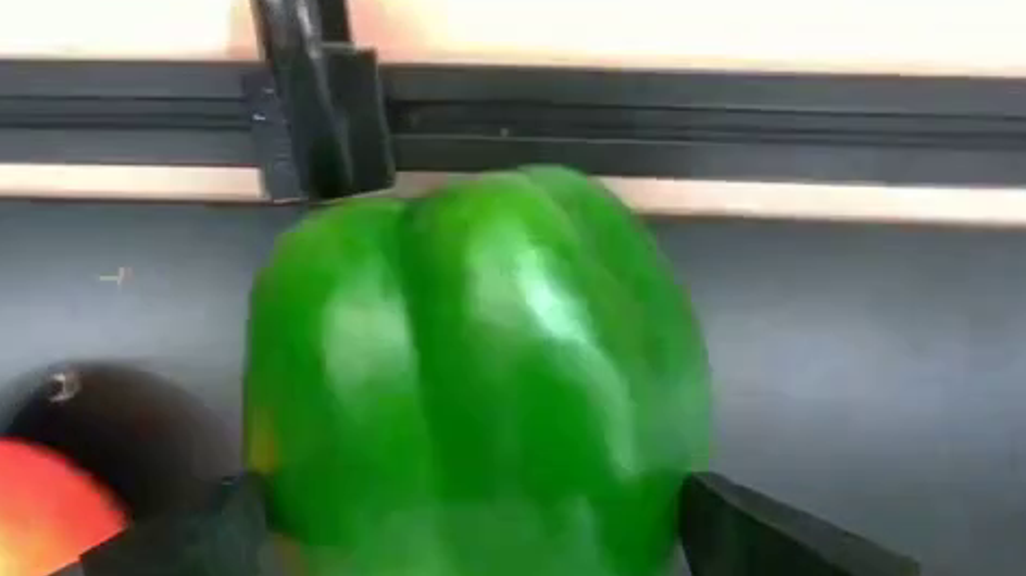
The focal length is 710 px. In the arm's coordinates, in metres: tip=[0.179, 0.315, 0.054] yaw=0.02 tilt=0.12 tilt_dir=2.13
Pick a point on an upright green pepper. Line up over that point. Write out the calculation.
Upright green pepper: at (474, 424)
Spot straight below the gripper: (482, 509)
Error right in the image ≈ -0.001 m
Error up in the image ≈ 0.017 m
Image right, in the arm's axes = (cos(yaw), sin(yaw)) = (cos(0.02), sin(0.02)) = (1.000, 0.020)
Image up, in the arm's axes = (-sin(yaw), cos(yaw)) = (-0.020, 1.000)
Move = error right * image right + error up * image up = -0.001 * (1.000, 0.020) + 0.017 * (-0.020, 1.000) = (-0.001, 0.017) m
New position = tip + move = (0.179, 0.315) + (-0.001, 0.017) = (0.178, 0.332) m
Distance to move = sqrt((-0.001)^2 + 0.017^2) = 0.017 m
Lined up to begin with (within 0.02 m)? 0.017 < 0.02, so yes
